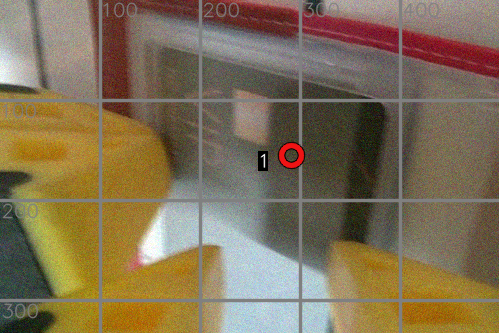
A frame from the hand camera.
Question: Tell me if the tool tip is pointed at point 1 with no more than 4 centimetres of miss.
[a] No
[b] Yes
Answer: b

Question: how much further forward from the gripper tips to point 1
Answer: 1.3 centimetres.

